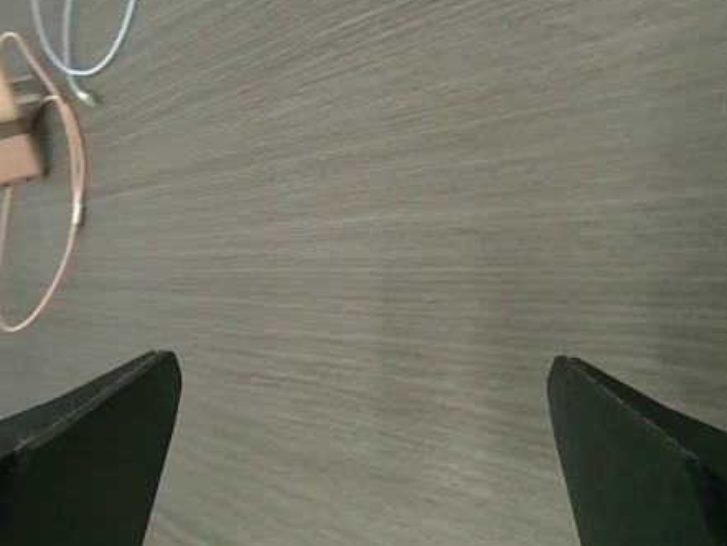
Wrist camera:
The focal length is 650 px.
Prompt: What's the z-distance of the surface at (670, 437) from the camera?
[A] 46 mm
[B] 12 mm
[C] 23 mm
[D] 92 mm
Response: D

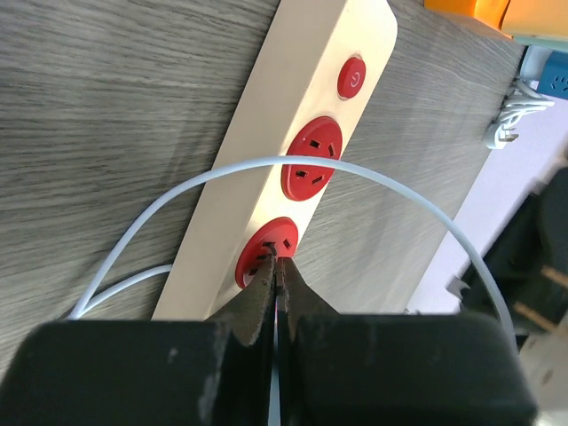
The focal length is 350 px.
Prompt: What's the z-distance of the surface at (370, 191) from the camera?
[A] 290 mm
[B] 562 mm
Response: A

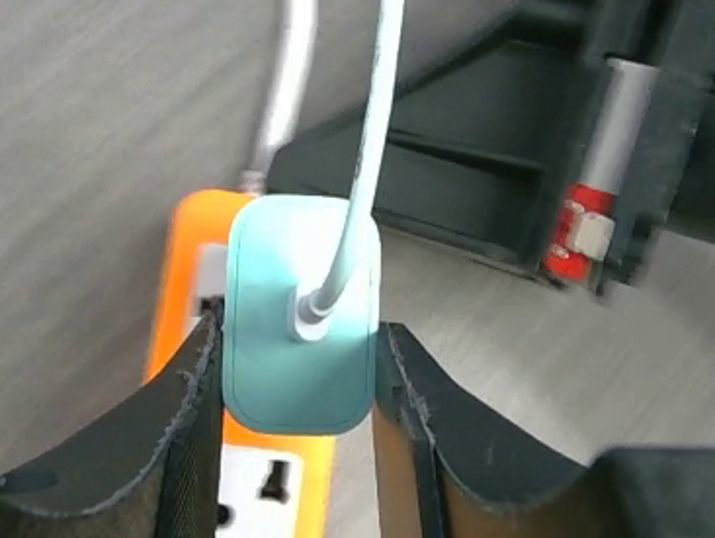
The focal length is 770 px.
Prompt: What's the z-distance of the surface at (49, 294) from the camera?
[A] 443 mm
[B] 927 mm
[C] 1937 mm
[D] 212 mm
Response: D

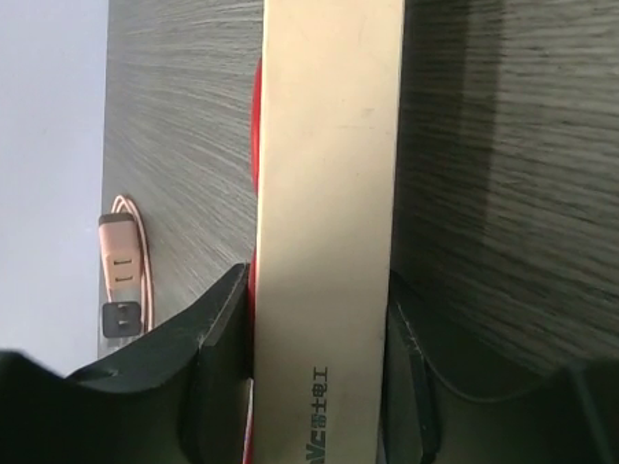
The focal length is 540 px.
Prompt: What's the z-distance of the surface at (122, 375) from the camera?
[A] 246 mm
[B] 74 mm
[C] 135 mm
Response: B

